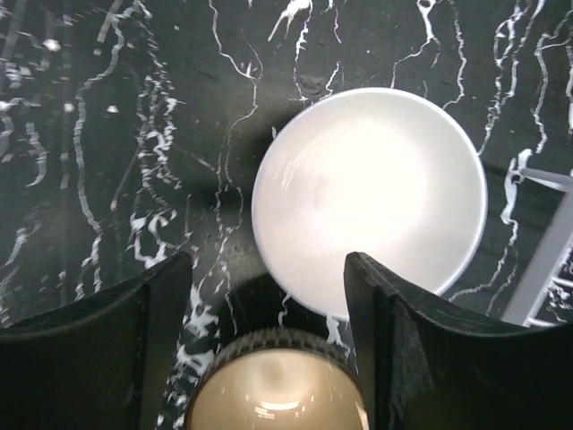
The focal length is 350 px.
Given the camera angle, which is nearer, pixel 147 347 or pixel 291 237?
pixel 147 347

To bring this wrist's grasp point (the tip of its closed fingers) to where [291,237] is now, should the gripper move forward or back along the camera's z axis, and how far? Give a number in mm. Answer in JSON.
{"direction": "forward", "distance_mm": 25}

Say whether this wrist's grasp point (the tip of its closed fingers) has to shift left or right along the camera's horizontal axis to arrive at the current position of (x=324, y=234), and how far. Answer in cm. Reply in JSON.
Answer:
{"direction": "right", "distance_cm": 2.7}

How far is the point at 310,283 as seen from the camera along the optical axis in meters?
0.18

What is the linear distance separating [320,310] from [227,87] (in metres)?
0.14

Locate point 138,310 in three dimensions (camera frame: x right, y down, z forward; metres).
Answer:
(-0.039, 0.024, 0.091)

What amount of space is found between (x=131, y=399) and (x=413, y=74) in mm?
225

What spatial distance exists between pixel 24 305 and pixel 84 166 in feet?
0.36

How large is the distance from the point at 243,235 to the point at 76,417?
0.17m

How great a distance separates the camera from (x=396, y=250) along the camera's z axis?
179 mm

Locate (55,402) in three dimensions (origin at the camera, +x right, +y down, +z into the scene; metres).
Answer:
(-0.041, 0.032, 0.061)

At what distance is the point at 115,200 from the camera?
0.756 feet

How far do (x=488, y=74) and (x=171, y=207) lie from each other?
223 mm

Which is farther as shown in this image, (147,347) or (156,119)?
(156,119)

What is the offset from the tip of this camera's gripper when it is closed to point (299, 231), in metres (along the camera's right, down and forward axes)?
(0.014, -0.010, 0.025)

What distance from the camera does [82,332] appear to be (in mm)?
66

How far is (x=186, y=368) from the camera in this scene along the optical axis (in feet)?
0.86

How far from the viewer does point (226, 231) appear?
23.9 centimetres

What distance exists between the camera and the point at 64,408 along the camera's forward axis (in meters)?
0.06

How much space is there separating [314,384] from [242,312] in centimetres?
7.0

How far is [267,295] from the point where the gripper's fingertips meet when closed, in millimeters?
108

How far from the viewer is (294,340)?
20.3 cm

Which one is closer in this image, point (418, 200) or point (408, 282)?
point (408, 282)

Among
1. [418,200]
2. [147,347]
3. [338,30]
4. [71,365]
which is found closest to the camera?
[71,365]

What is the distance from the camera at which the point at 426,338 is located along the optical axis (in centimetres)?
6.9

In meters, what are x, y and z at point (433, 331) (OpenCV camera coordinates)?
(0.028, 0.021, 0.066)

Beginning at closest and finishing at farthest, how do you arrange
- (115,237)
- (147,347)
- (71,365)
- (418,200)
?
(71,365) → (147,347) → (418,200) → (115,237)
